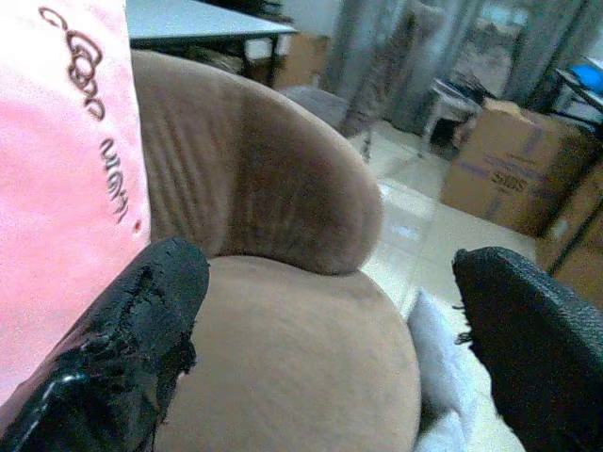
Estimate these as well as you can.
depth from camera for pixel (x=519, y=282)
7.9 cm
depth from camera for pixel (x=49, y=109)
23.1 cm
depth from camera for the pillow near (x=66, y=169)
24.8 cm
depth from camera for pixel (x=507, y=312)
8.1 cm
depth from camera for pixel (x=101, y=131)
26.9 cm
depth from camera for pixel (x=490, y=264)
9.0 cm
